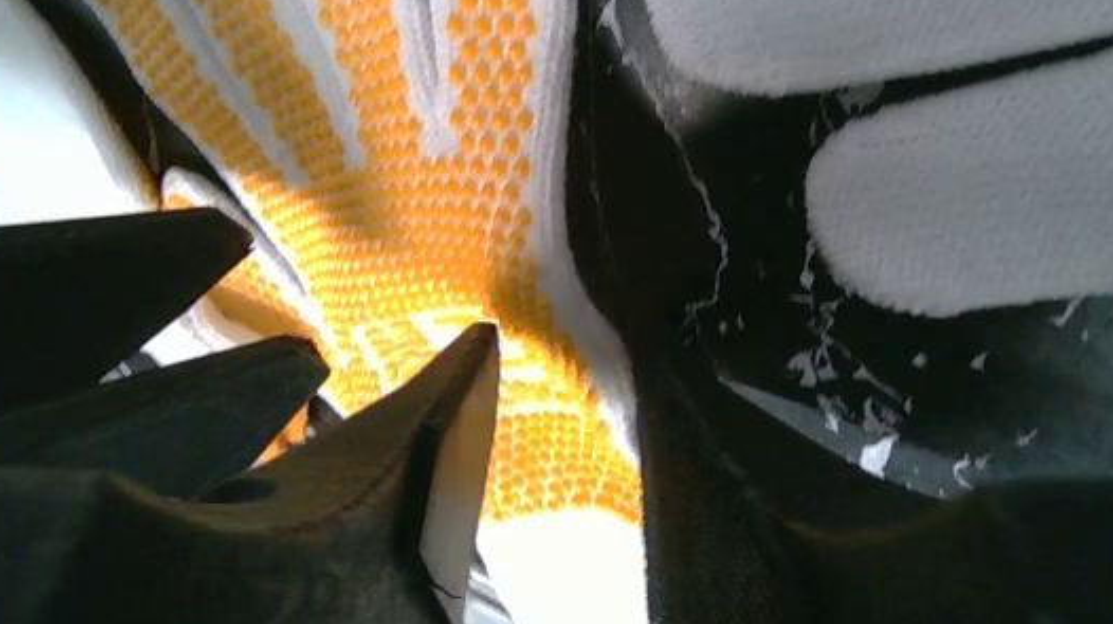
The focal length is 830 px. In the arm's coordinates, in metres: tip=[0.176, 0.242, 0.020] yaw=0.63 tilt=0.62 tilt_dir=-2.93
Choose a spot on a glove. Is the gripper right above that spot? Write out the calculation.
Glove: at (371, 81)
Going straight down, the gripper lands at: (567, 342)
Gap right in the image ≈ -0.039 m
Gap up in the image ≈ 0.042 m
Image right, in the arm's axes = (cos(yaw), sin(yaw)) = (cos(0.63), sin(0.63)) = (0.808, 0.589)
Image up, in the arm's axes = (-sin(yaw), cos(yaw)) = (-0.589, 0.808)
Move = gap right × image right + gap up × image up = -0.039 × (0.808, 0.589) + 0.042 × (-0.589, 0.808) = (-0.056, 0.011) m
New position = tip + move = (0.176, 0.242) + (-0.056, 0.011) = (0.120, 0.253) m
Length of the move = √((-0.056)² + 0.011²) = 0.057 m
Lined up (within 0.02 m)? 0.057 ≥ 0.02, so no
